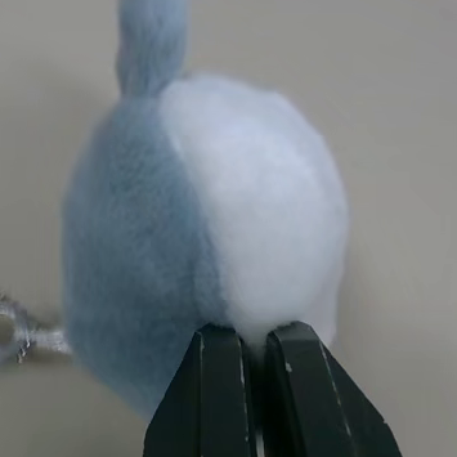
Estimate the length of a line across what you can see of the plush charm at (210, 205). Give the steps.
Real size ≈ 5.7 cm
Endpoints: (68, 187), (348, 223)
Apparent size = √((348 − 68)² + (223 − 187)²) = 282 px
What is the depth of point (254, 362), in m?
0.086
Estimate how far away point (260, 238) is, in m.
0.087
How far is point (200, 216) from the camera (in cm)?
8.6
